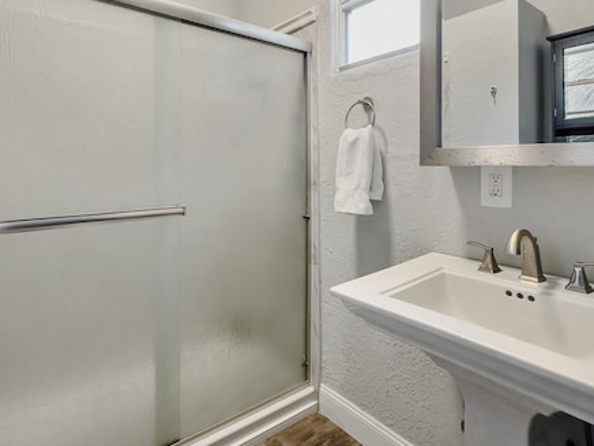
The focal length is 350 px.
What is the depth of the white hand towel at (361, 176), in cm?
130.5
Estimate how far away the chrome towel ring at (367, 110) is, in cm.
137.6
